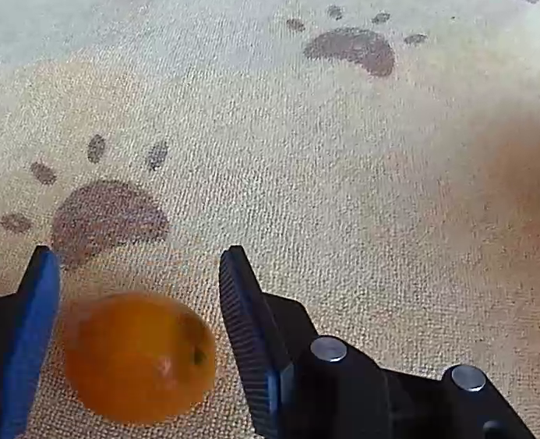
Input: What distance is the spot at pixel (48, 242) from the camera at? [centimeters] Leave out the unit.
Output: 16.3
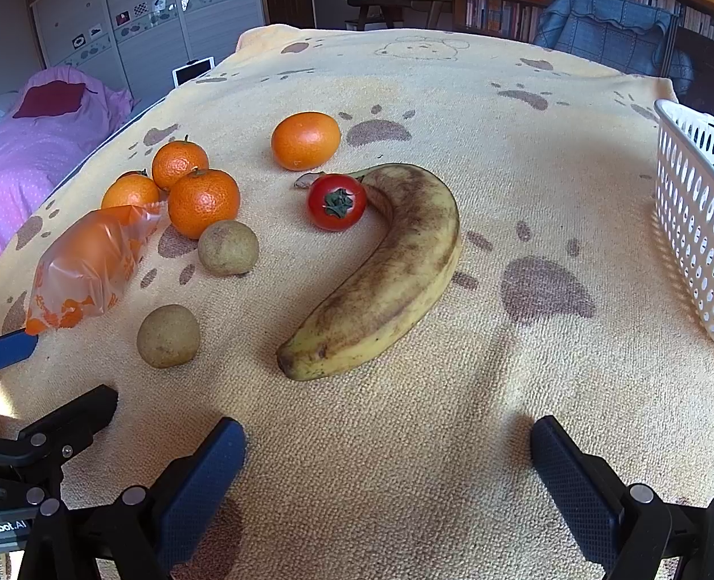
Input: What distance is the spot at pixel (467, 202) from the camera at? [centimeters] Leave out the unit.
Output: 17.4
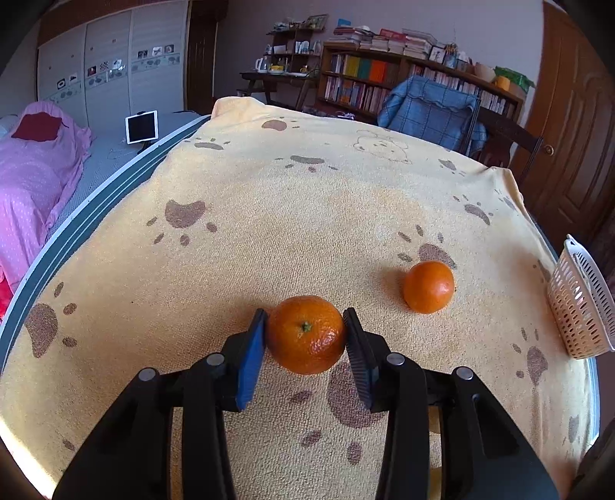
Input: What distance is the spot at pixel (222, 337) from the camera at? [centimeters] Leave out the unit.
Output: 12.8
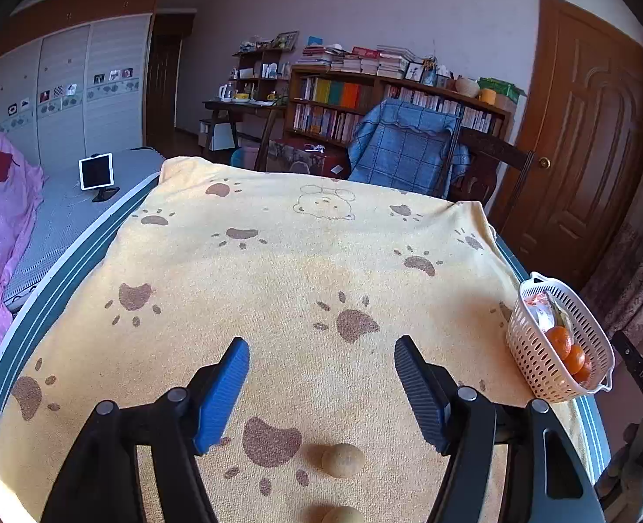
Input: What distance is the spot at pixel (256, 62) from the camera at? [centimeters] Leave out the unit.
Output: 223.1
